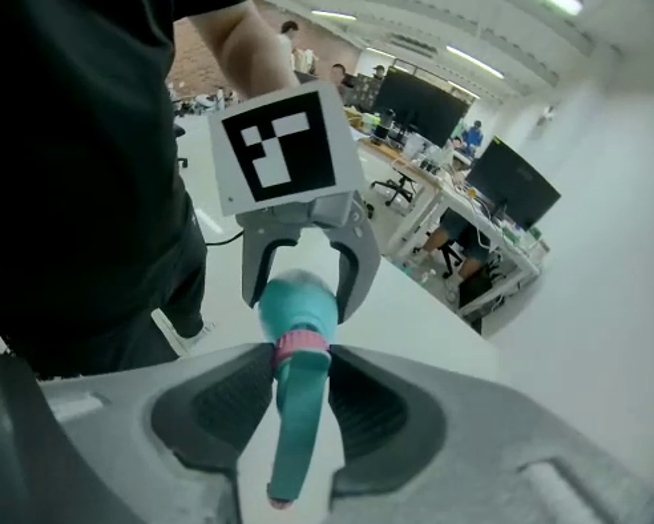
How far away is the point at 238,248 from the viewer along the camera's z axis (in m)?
1.326

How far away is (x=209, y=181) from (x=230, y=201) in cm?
204.5

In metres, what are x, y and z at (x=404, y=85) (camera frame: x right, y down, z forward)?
(0.575, -1.189, 1.057)

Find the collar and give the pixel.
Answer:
(301, 343)

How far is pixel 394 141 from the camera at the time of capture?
1.290 m

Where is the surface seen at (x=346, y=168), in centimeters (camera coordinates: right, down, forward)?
(1.1, -5.0, 10.0)

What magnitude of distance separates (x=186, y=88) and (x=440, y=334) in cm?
467.4

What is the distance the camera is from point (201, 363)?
6.9 cm

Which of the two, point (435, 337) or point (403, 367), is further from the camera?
point (435, 337)

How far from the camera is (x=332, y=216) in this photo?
138 mm

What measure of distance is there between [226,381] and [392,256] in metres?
1.830

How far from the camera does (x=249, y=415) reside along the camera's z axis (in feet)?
0.233

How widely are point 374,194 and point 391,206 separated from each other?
251 mm

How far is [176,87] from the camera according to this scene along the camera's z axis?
217.6 cm

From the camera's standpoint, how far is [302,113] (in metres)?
0.081

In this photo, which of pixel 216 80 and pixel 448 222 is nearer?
pixel 448 222

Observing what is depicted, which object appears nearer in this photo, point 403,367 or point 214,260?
point 403,367

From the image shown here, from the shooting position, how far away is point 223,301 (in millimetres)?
1101
